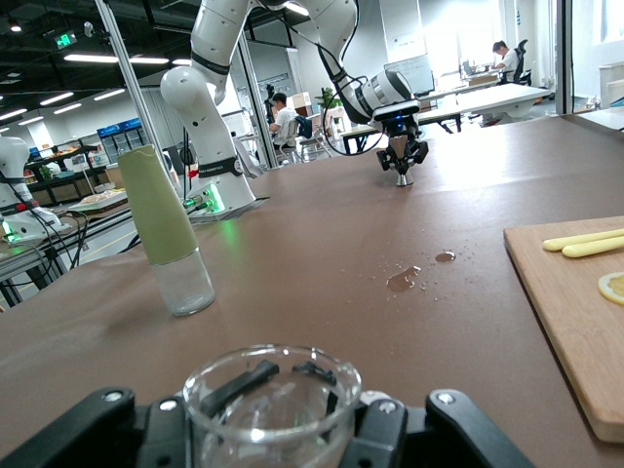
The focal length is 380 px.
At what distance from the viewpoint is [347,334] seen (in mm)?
406

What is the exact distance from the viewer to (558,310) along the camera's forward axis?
1.096ft

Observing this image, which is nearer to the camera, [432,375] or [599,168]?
[432,375]

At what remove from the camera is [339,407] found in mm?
113

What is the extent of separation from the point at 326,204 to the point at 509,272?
0.539 m

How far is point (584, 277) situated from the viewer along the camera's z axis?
0.370m

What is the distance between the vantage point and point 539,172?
2.571 feet

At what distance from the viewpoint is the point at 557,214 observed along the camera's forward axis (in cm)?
57.2

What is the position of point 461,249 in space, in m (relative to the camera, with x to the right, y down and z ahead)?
(0.209, 0.019, 0.535)

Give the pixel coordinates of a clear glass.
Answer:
(272, 401)

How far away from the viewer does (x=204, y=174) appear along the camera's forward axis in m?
1.042

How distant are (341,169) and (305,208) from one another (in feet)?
1.448

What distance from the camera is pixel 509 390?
0.949ft

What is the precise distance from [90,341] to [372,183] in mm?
743

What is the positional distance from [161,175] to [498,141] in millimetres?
1045

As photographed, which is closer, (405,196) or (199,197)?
(405,196)

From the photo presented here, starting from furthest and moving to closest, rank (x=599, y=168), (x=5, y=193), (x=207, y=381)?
1. (x=5, y=193)
2. (x=599, y=168)
3. (x=207, y=381)

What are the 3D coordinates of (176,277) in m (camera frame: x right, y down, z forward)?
(-0.190, 0.057, 0.519)
